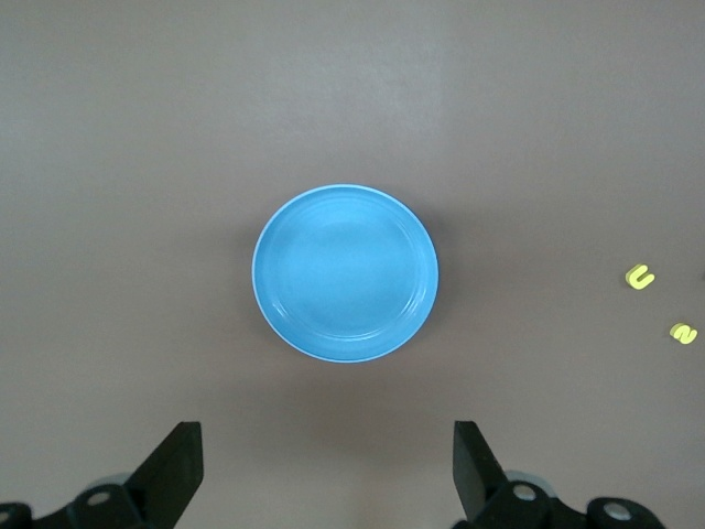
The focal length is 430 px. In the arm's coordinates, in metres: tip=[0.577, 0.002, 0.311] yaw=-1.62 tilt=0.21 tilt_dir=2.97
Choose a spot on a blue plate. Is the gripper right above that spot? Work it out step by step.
Blue plate: pixel (346, 265)
Spot straight below the gripper: (353, 241)
Error right in the image ≈ -0.008 m
Error up in the image ≈ -0.025 m
Image right, in the arm's axes = (cos(yaw), sin(yaw)) = (cos(-1.62), sin(-1.62)) = (-0.049, -0.999)
Image up, in the arm's axes = (-sin(yaw), cos(yaw)) = (0.999, -0.049)
Move = error right × image right + error up × image up = -0.008 × (-0.049, -0.999) + (-0.025) × (0.999, -0.049) = (-0.025, 0.009) m
Target = tip + move = (0.577, 0.002) + (-0.025, 0.009) = (0.552, 0.011) m
Distance to move = √((-0.025)² + 0.009²) = 0.027 m
Lined up (within 0.02 m)? 0.027 ≥ 0.02, so no
